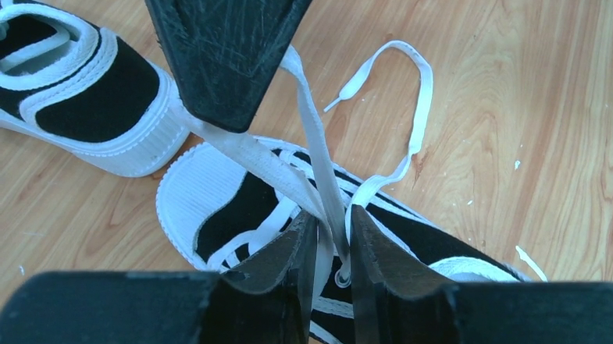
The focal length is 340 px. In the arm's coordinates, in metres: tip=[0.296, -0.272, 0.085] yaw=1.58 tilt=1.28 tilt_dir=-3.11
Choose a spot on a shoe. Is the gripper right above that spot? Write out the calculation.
Shoe: pixel (88, 97)
Where the gripper would land: (333, 211)
Offset right in the image ≈ -0.128 m
Offset up in the image ≈ 0.059 m
Image right, in the arm's axes = (cos(yaw), sin(yaw)) = (cos(1.58), sin(1.58)) = (-0.009, 1.000)
Image up, in the arm's axes = (-sin(yaw), cos(yaw)) = (-1.000, -0.009)
Move = offset right * image right + offset up * image up = -0.128 * (-0.009, 1.000) + 0.059 * (-1.000, -0.009) = (-0.058, -0.129) m
Target = tip + move = (0.296, -0.272) + (-0.058, -0.129) = (0.238, -0.401) m
Distance to move = sqrt((-0.058)^2 + (-0.129)^2) = 0.141 m
Lined up (within 0.02 m)? 0.141 >= 0.02, so no
